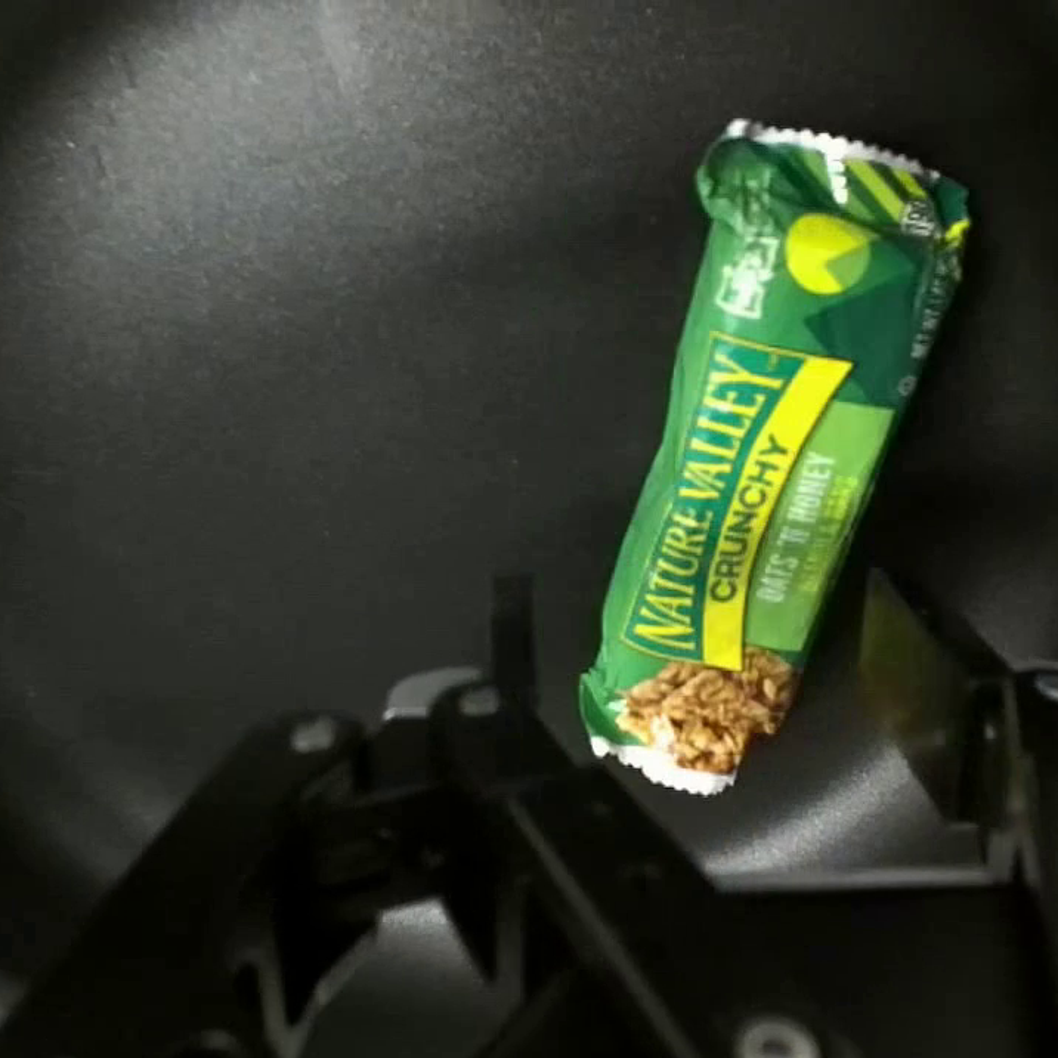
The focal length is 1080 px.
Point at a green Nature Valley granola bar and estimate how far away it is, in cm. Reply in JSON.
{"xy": [841, 223], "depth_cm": 17.9}
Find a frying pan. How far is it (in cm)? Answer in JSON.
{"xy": [118, 315], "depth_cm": 21.3}
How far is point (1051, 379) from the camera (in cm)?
19.7
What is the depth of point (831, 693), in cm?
24.1
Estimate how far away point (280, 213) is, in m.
0.203
